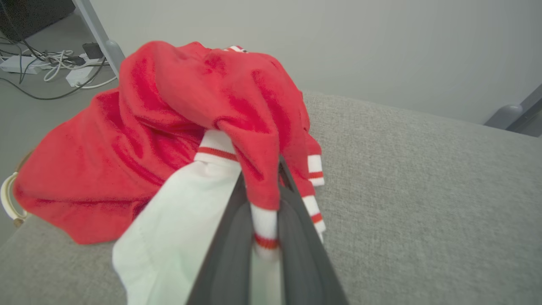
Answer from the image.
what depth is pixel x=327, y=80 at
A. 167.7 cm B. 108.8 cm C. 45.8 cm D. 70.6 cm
C
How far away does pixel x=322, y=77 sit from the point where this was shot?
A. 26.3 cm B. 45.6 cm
B
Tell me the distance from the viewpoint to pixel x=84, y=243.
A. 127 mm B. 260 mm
A
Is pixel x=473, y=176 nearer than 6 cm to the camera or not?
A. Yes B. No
B
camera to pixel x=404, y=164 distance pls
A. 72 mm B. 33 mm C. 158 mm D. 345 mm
C
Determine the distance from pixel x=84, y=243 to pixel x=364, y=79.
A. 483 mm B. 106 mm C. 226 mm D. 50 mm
A
